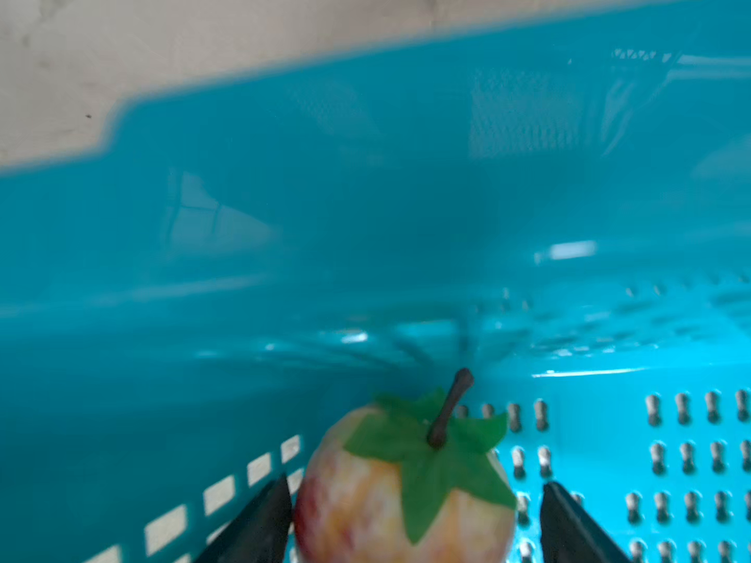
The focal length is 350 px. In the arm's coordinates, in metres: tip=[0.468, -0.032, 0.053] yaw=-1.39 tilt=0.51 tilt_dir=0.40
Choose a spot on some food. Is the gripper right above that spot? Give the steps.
Food: pixel (407, 503)
Spot straight below the gripper: (411, 505)
Error right in the picture ~ 0.002 m
Error up in the picture ~ 0.009 m
Picture right, in the arm's axes = (cos(yaw), sin(yaw)) = (cos(-1.39), sin(-1.39)) = (0.180, -0.984)
Picture up, in the arm's axes = (-sin(yaw), cos(yaw)) = (0.984, 0.180)
Move = error right * picture right + error up * picture up = 0.002 * (0.180, -0.984) + 0.009 * (0.984, 0.180) = (0.009, 0.000) m
New position = tip + move = (0.468, -0.032) + (0.009, 0.000) = (0.477, -0.032) m
Distance to move = sqrt(0.009**2 + 0.000**2) = 0.009 m
Lined up (within 0.02 m)? 0.009 < 0.02, so yes
